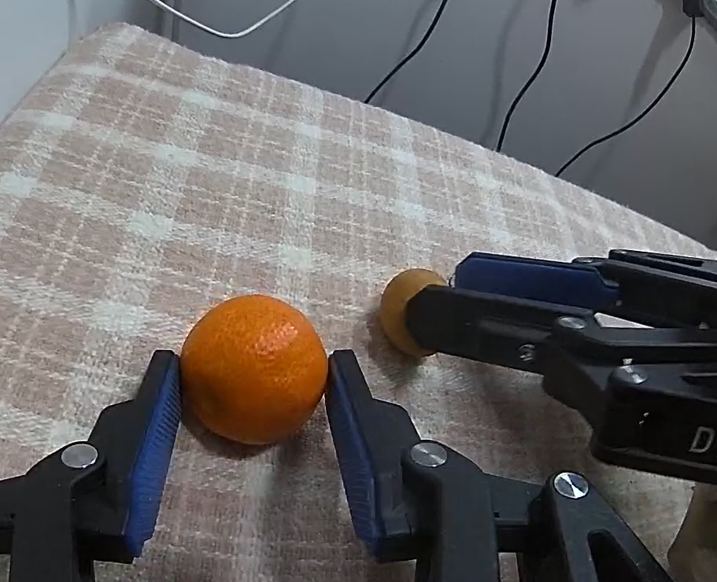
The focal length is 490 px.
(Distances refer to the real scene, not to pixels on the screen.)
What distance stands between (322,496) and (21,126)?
6.53 inches

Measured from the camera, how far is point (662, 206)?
563mm

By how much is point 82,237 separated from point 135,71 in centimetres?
9.9

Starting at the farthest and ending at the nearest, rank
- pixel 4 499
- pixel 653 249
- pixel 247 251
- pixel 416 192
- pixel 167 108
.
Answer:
pixel 653 249
pixel 416 192
pixel 167 108
pixel 247 251
pixel 4 499

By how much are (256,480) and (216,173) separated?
0.11 meters

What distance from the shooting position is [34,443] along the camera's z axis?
9.4 cm

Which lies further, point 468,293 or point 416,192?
point 416,192

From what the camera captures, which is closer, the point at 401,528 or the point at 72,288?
the point at 401,528

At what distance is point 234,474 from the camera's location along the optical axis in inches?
4.53

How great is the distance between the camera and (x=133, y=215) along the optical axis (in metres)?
0.14

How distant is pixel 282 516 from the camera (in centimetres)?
11.4

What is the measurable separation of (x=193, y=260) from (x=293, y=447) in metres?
0.07

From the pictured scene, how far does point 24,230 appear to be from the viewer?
0.12 meters

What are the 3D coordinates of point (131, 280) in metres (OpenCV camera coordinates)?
(-0.066, -0.002, 0.132)

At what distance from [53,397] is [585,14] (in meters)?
0.48

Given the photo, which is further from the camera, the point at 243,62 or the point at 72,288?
the point at 243,62

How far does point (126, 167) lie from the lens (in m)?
0.15

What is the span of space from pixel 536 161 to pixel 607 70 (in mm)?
134

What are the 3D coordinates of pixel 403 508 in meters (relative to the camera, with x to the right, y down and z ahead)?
(0.009, 0.037, 0.077)

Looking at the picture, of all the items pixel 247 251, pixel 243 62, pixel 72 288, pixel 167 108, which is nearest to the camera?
pixel 72 288

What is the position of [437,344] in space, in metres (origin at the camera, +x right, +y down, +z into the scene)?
(0.023, 0.016, 0.141)

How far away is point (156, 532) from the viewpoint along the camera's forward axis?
0.10 m

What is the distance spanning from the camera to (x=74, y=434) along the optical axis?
0.10m
